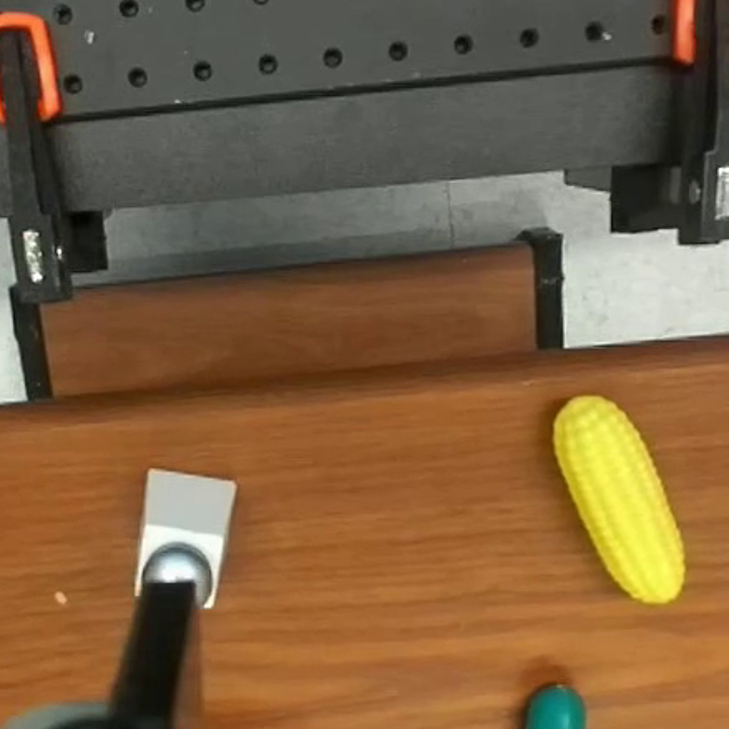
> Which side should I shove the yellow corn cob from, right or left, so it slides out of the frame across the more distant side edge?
Right
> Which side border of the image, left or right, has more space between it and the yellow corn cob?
Left
